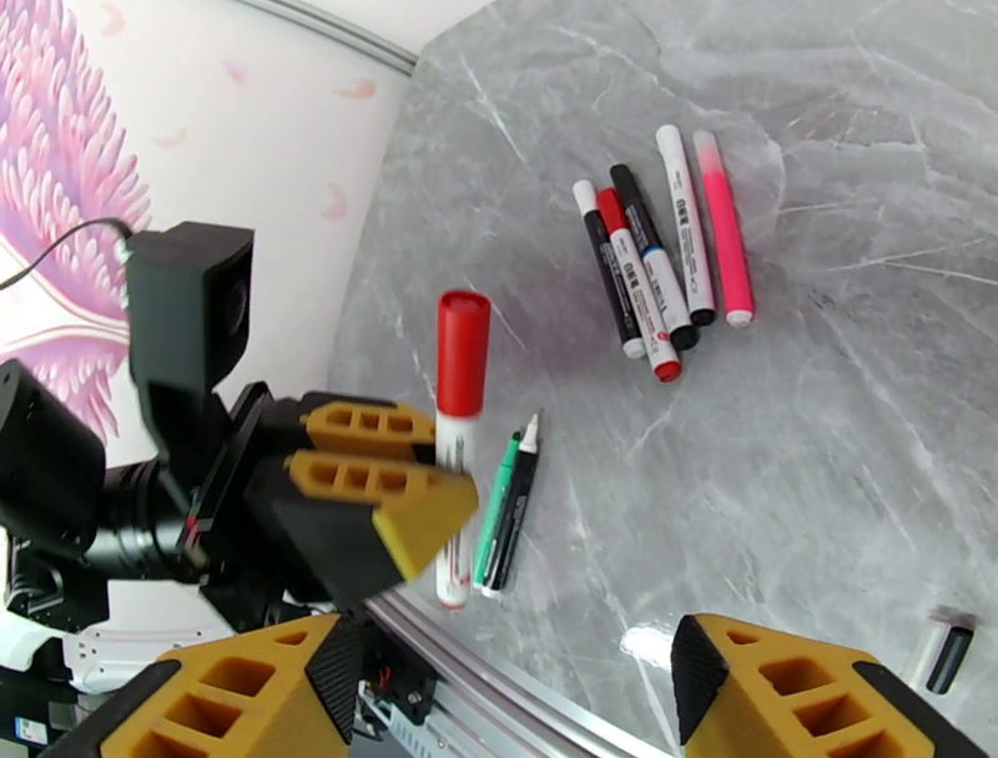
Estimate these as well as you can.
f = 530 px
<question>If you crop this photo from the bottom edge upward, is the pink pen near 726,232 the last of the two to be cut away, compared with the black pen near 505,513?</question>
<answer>Yes</answer>
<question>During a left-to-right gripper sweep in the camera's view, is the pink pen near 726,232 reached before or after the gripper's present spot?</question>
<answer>After</answer>
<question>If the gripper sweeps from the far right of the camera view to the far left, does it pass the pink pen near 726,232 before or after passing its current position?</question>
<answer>Before</answer>
